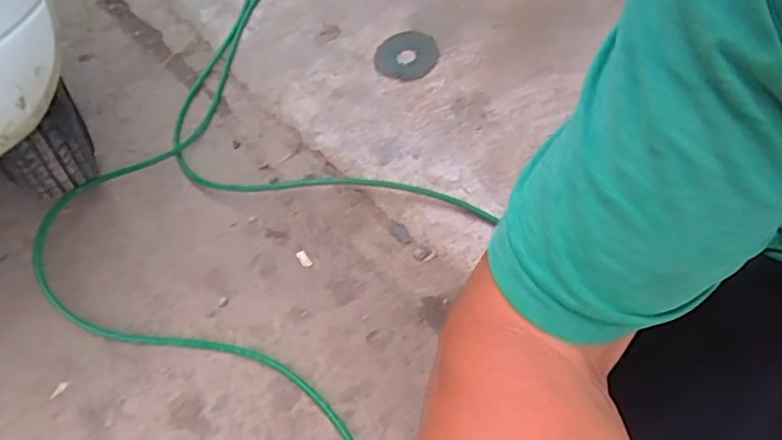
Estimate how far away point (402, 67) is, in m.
0.901
